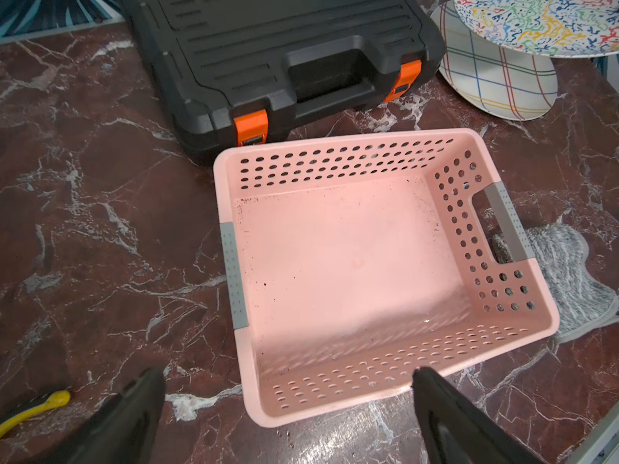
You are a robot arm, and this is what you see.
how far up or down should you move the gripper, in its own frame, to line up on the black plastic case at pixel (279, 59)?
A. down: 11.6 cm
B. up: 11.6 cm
B. up: 11.6 cm

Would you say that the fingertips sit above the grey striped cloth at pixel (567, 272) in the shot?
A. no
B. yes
A. no

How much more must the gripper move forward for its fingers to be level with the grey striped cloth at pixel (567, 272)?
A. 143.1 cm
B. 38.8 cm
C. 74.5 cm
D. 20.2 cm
D. 20.2 cm

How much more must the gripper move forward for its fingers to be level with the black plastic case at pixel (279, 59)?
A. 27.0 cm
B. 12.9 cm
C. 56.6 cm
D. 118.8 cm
A. 27.0 cm

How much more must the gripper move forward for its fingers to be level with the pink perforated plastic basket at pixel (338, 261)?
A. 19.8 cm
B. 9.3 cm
A. 19.8 cm

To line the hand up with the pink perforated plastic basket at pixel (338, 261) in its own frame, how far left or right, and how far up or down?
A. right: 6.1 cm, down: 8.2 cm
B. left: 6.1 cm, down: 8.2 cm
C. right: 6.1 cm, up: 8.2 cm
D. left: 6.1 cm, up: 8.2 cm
A. right: 6.1 cm, down: 8.2 cm

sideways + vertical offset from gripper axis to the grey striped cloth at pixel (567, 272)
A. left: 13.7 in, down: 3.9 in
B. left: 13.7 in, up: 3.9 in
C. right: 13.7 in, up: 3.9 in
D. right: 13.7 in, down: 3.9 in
D. right: 13.7 in, down: 3.9 in

